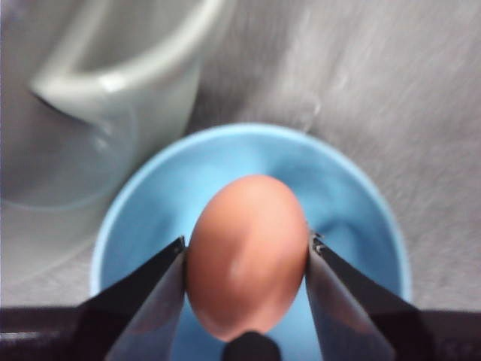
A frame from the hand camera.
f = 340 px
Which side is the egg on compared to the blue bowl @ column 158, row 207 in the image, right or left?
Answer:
right
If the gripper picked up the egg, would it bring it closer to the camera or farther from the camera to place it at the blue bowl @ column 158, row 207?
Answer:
farther
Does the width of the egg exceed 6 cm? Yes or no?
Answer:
no
